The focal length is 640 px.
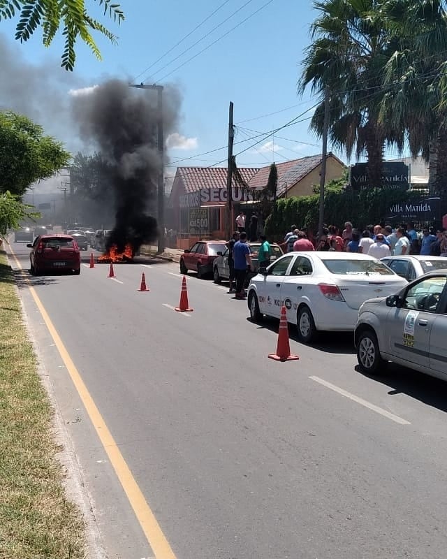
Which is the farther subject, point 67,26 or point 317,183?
point 317,183

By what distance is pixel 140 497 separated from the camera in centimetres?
443

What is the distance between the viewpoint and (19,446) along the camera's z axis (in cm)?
509

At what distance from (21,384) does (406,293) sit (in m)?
4.52

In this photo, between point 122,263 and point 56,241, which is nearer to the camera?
point 56,241

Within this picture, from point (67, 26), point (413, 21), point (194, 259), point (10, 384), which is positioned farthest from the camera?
point (194, 259)

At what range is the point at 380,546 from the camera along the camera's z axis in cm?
372

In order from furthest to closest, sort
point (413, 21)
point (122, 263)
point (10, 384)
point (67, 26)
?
point (122, 263) > point (413, 21) > point (10, 384) > point (67, 26)

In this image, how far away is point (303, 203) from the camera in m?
29.6

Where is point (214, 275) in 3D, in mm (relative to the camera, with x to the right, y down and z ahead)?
(-289, -127, 21062)

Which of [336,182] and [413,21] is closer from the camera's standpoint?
[413,21]

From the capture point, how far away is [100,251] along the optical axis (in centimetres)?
4672

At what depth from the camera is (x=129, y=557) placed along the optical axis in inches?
142

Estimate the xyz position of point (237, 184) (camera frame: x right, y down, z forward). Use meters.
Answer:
(0.85, -5.67, 37.78)

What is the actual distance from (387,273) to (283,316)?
230 cm

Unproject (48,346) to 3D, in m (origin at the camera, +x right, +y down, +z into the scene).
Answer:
(-2.76, 1.05, 10.03)

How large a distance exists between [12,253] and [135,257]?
30.8ft

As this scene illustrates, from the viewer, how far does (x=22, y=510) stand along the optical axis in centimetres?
392

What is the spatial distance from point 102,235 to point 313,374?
1521 inches

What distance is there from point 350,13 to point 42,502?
2342 cm

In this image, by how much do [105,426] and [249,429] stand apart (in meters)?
1.37

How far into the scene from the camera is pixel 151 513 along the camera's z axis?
4180mm

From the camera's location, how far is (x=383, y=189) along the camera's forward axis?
2386 cm
